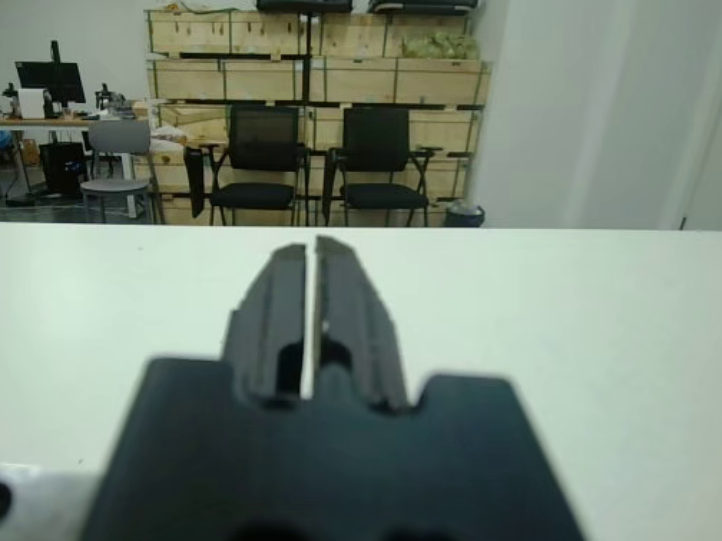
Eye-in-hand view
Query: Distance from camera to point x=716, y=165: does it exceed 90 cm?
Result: Yes.
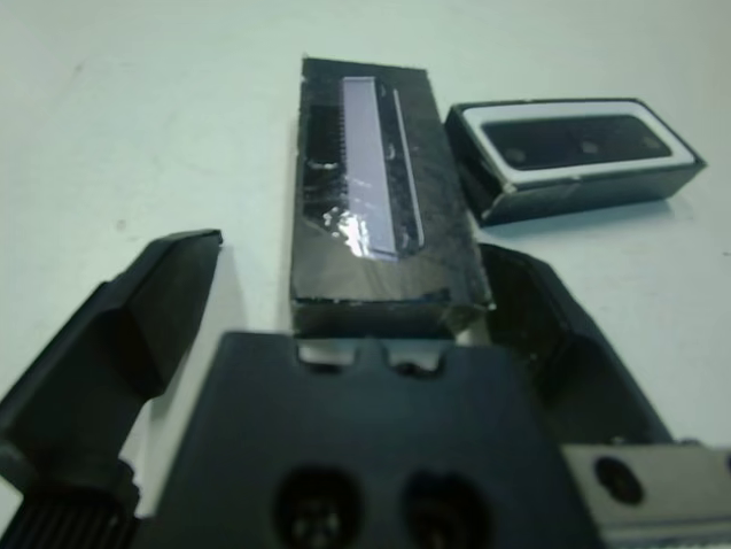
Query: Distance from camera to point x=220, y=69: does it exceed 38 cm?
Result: No.
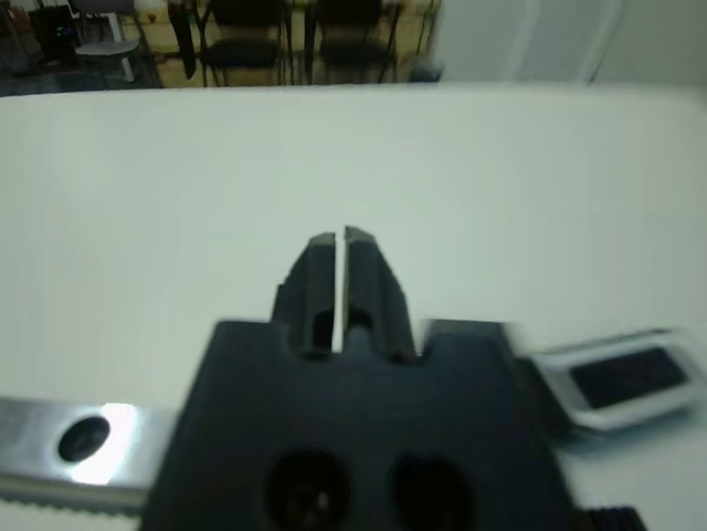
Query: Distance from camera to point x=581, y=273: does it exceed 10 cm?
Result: Yes.
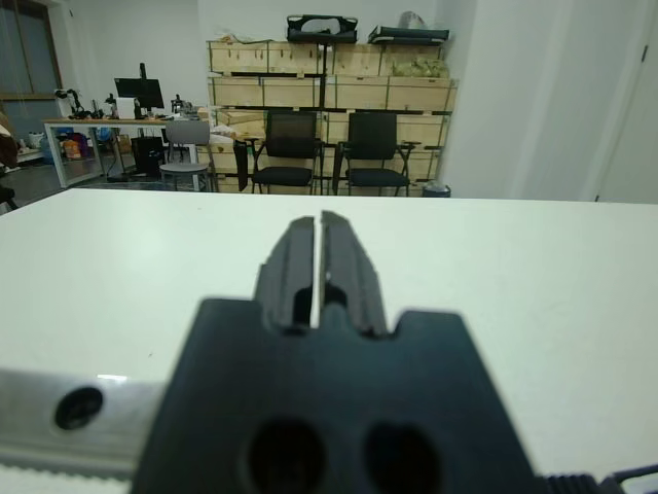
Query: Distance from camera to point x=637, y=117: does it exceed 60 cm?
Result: Yes.
